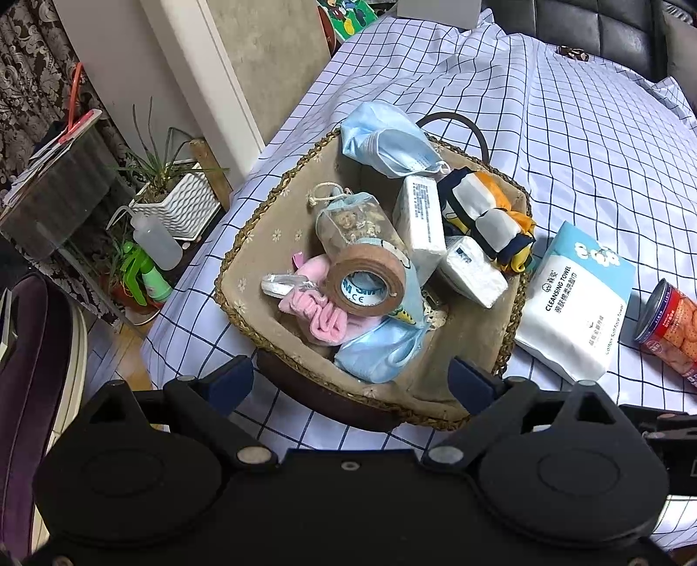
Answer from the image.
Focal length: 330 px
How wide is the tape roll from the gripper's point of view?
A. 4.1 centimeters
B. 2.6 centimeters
A.
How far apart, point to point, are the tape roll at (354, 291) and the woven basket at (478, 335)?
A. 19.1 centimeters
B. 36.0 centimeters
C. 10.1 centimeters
C.
